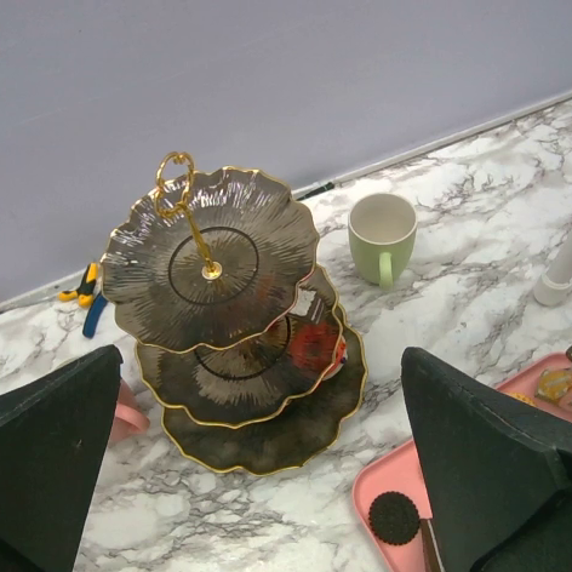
1. After turning the image 90 degrees counterclockwise, is the pink mug at (130, 421) above or below the green mug at (381, 221)?
below
2. Which side of the green mug at (381, 221), left or right from the camera's view, is farther from the pink mug at (130, 421) for a hand to reach in?
right
3. Measuring in pixels up from the bottom edge of the photo, is the pink mug at (130, 421) at a lesser height than the green mug at (381, 221)?
yes
